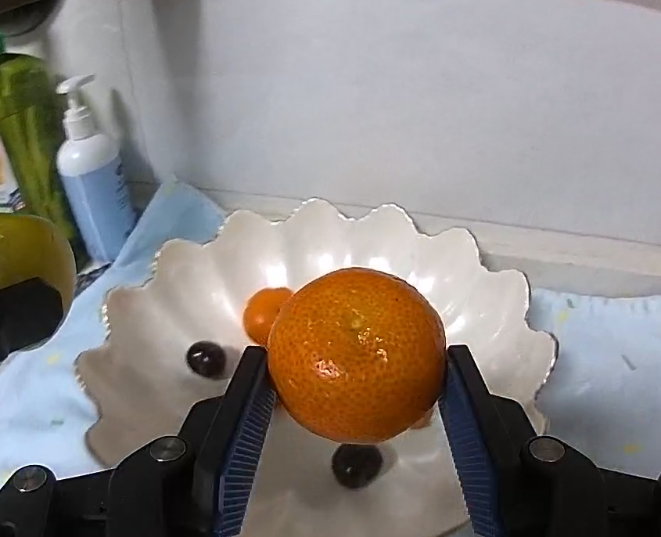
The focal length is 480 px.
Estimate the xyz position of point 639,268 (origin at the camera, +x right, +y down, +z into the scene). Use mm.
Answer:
(253, 5, 339)

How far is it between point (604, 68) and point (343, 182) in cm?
22.5

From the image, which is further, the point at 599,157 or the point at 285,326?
the point at 599,157

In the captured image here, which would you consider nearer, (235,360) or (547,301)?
(235,360)

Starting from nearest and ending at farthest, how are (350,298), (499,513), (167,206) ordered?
(499,513) < (350,298) < (167,206)

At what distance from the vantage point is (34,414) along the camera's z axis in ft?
0.993

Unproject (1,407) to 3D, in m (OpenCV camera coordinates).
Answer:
(-0.259, 0.115, 0.305)

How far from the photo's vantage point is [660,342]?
303 mm

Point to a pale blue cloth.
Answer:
(623,339)

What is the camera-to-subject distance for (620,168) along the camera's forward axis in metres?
0.309

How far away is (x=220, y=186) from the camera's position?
1.427 ft

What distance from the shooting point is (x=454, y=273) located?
0.342m

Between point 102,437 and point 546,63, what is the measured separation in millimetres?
358

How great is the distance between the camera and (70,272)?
0.466ft

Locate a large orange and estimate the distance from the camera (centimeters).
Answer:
(357, 354), 10.4 centimeters

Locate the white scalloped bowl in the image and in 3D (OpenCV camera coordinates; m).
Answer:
(209, 268), at (-0.095, 0.001, 0.370)

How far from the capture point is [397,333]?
0.107 m

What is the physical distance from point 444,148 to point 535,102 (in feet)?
0.255

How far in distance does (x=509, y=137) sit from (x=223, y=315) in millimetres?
255

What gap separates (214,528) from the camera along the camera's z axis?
2.73 inches

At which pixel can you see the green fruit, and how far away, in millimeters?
[9,257], 122 millimeters
